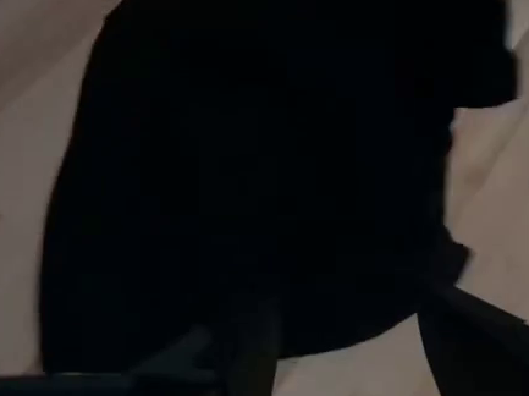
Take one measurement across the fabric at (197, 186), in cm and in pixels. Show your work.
Actual size ≈ 27.9 cm
Endpoints: (55, 186), (442, 186)
Apparent size = 442 - 55 = 387 px
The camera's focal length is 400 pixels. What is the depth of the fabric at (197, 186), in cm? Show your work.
Depth = focal length · actual size / apparent size = 400 · 27.9 / 387 = 28.8 cm
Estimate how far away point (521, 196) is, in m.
0.350
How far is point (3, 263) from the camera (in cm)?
23.5
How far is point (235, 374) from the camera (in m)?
0.064
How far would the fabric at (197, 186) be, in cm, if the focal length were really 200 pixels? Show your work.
Depth = focal length · actual size / apparent size = 200 · 27.9 / 387 = 14.4 cm
